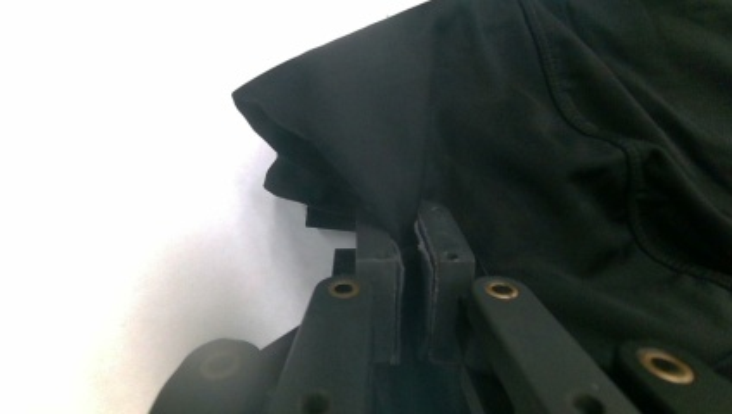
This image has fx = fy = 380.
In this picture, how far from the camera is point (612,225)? 0.139 m, roughly.
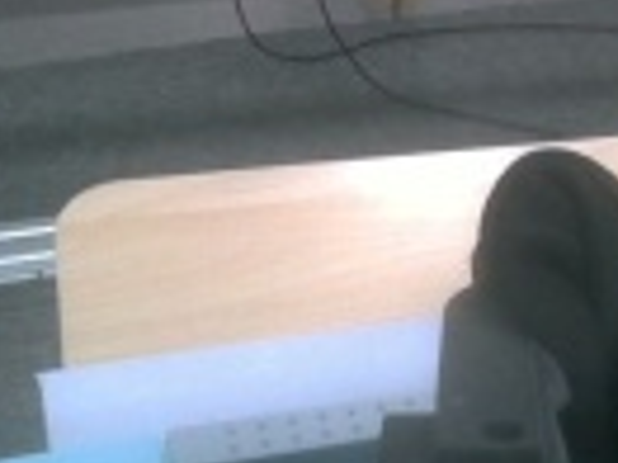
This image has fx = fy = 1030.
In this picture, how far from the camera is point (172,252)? 0.374 m, roughly.
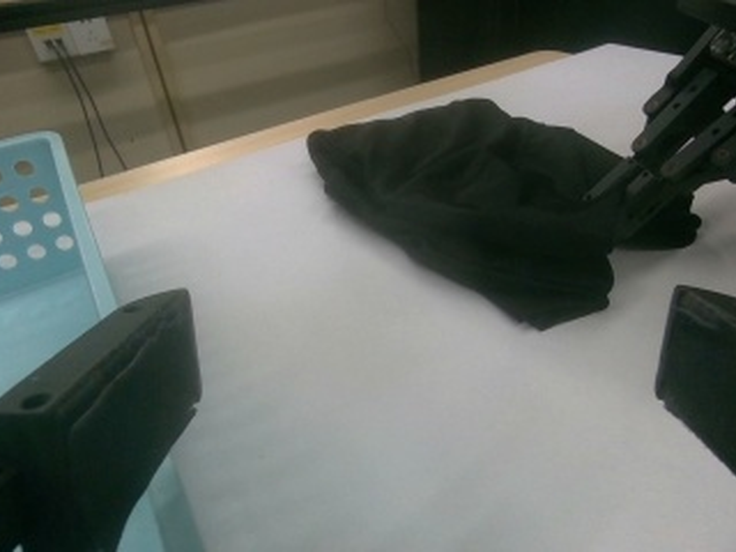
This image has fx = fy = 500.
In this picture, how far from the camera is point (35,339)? 0.259 m, roughly.
